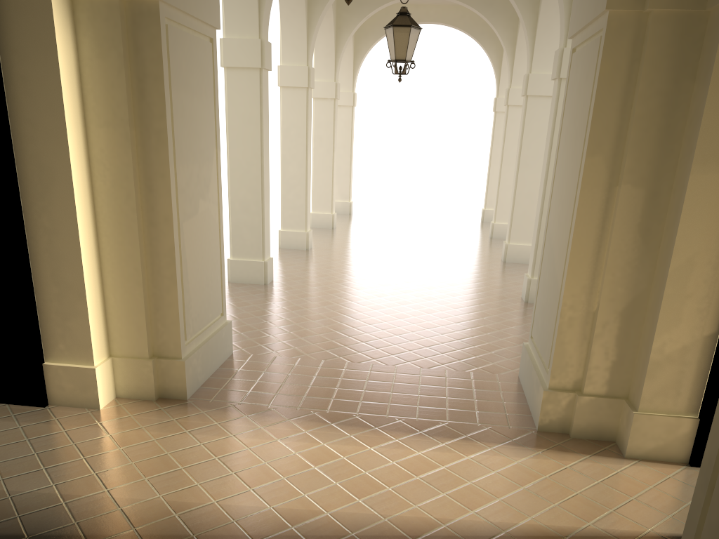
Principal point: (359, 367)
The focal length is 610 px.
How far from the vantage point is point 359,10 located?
1633 cm

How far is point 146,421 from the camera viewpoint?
5779 millimetres

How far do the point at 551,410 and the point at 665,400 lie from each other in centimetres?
99

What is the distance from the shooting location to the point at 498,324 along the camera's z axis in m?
9.37

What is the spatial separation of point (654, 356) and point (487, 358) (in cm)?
278

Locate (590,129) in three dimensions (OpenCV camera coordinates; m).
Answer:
(1.88, -1.94, 5.02)

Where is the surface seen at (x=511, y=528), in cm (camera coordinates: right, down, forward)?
(109, 115, 441)

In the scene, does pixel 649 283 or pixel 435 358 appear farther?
pixel 435 358

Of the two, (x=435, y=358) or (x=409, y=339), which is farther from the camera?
(x=409, y=339)

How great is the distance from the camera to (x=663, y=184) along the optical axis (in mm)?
5004

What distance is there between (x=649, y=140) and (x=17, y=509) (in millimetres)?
5550

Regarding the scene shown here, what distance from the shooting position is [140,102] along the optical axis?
211 inches

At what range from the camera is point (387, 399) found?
6.49 metres

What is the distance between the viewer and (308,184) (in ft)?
47.2

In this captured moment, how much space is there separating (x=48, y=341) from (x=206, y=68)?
10.3ft

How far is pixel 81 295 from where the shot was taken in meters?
5.63

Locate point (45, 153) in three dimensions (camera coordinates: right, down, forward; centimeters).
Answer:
(-267, -182, 522)

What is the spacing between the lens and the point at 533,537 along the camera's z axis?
14.2 ft

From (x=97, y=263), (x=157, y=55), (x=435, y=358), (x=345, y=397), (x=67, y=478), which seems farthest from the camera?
(x=435, y=358)

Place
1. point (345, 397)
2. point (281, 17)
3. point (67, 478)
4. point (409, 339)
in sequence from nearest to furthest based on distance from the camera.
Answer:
point (67, 478), point (345, 397), point (409, 339), point (281, 17)

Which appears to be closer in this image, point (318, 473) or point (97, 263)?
point (318, 473)

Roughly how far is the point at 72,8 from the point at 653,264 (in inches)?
209

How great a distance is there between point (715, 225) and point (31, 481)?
5.65 meters
